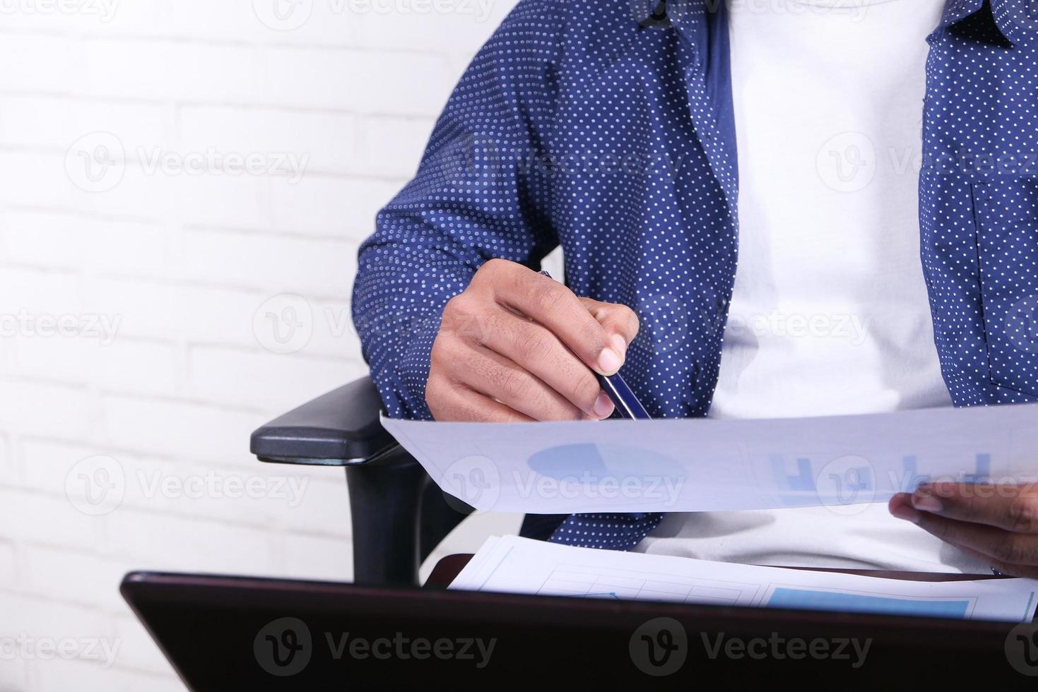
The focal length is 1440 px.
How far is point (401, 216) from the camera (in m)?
1.104
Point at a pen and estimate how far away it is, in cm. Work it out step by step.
Position in the image: (619, 391)
Edge pixels: (540, 272), (637, 417)
Size in pixels = √((637 − 540)² + (417 − 272)²) = 174 px
Real size ≈ 9.7 cm
Distance = focal length × real size / size in pixels = 1440 × 9.7 / 174 = 80.3 cm
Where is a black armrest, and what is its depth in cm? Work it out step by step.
Position in the image: (327, 430)
Edge pixels: (250, 449), (378, 417)
Size in pixels = √((378 − 250)² + (449 − 417)²) = 132 px
Real size ≈ 8.2 cm
Distance = focal length × real size / size in pixels = 1440 × 8.2 / 132 = 89.5 cm
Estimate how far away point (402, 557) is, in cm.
94.8
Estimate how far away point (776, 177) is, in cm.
98.9
